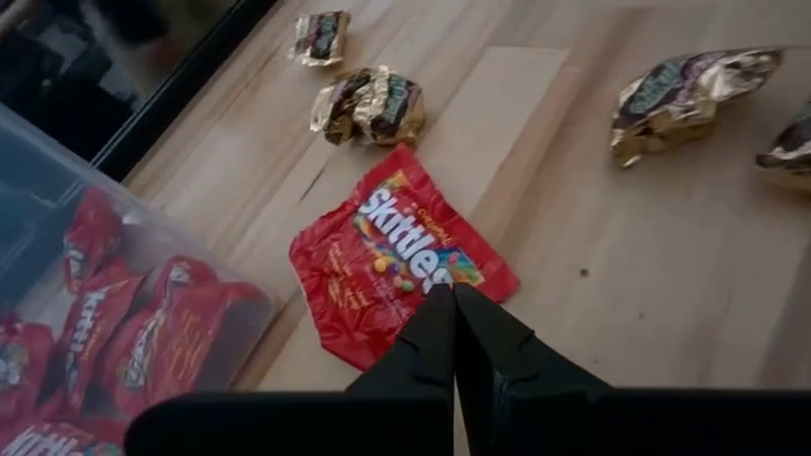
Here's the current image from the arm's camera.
**Which way would a fan aimed from the gold-and-dark wrapper located at x=672, y=101 at the red candy packet located at x=393, y=245 push the air, right or left as seen by the camera?
A. left
B. right**
A

**If something struck the gold-and-dark wrapper located at x=672, y=101 on its right as seen in the photo, would the gold-and-dark wrapper located at x=672, y=101 move toward the edge or the middle of the frame?
A. the middle
B. the edge**
A

